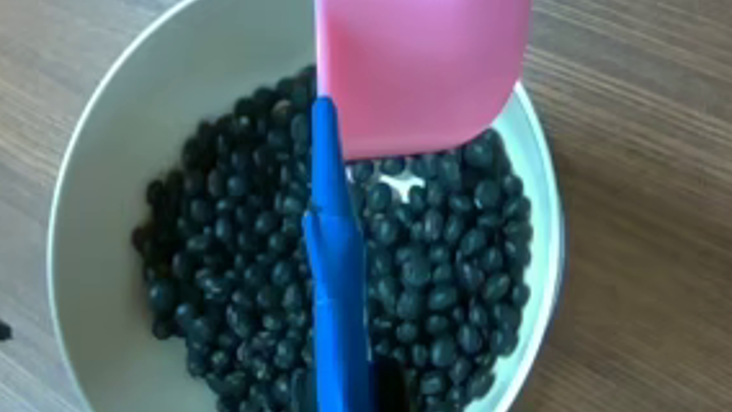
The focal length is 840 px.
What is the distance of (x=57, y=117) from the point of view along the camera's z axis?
42.1 cm

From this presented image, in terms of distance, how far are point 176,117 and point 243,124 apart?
0.96 inches

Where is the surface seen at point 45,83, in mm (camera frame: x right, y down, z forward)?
(-166, -63, 427)

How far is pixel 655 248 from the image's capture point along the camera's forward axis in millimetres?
299

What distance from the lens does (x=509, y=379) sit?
0.840ft

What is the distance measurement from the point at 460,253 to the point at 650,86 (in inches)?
3.98

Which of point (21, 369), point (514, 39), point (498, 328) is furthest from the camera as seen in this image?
point (21, 369)

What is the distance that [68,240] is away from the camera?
281mm

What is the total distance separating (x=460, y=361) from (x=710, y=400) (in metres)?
0.091

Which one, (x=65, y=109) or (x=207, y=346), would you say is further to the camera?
(x=65, y=109)

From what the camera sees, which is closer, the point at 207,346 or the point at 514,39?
the point at 514,39

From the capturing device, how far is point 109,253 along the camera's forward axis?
294 millimetres

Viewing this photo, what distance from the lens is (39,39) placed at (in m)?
0.433

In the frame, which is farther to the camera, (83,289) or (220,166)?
(220,166)

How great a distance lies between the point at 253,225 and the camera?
0.302 metres

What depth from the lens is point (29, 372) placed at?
0.407 meters

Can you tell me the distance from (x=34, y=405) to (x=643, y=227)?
29.1 centimetres

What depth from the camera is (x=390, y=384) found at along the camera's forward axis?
0.309 ft

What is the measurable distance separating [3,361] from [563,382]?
0.273m

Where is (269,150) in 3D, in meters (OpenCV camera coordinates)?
(-0.035, -0.020, 0.305)

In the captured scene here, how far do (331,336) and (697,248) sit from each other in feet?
0.779

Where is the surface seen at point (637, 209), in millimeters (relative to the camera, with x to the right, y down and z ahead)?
(98, 1, 303)

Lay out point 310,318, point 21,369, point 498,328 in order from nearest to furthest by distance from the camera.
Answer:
point 498,328, point 310,318, point 21,369
